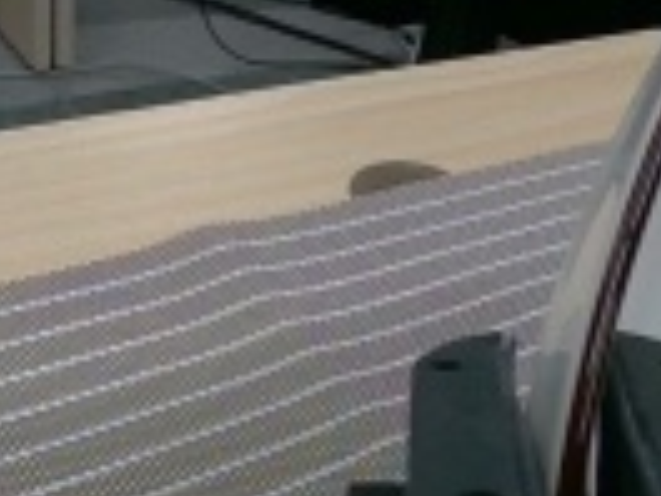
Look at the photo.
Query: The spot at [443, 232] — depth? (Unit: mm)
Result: 376 mm.
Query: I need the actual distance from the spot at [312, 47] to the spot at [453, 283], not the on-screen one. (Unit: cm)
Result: 164.7 cm.
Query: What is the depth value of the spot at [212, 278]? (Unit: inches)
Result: 13.2 in.
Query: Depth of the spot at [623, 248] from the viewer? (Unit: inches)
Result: 3.4 in.
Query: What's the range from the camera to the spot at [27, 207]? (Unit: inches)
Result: 13.9 in.
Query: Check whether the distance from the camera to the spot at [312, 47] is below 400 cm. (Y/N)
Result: Y.
